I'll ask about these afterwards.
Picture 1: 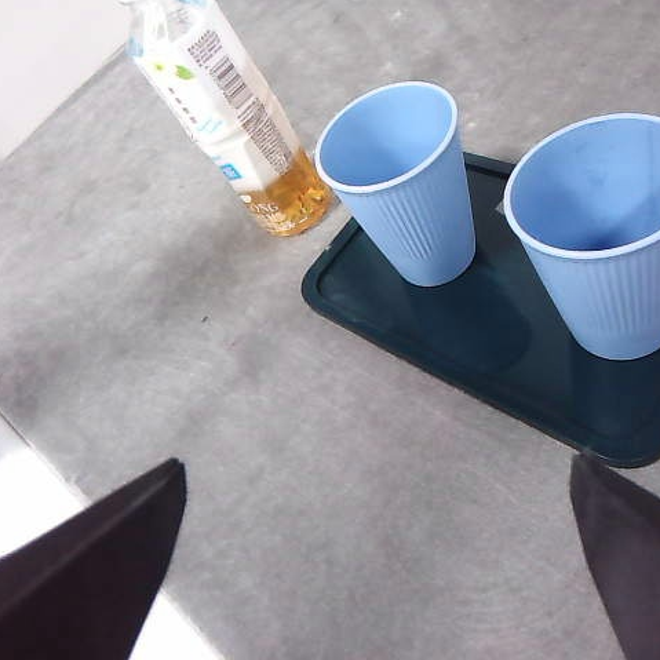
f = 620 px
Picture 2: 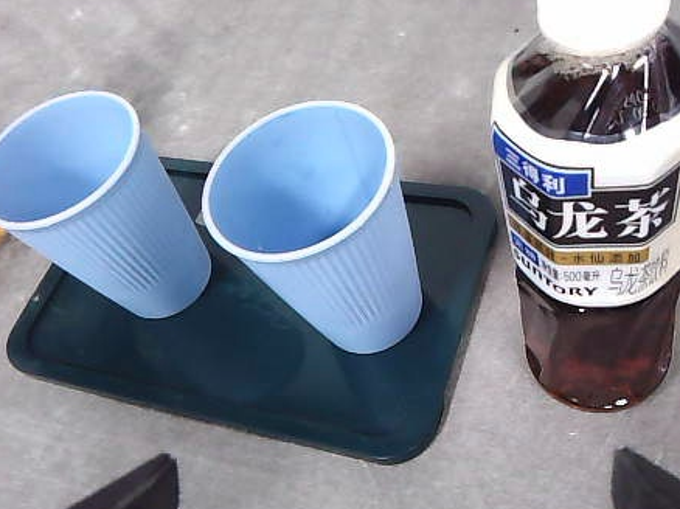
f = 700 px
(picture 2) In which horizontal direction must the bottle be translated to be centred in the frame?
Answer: left
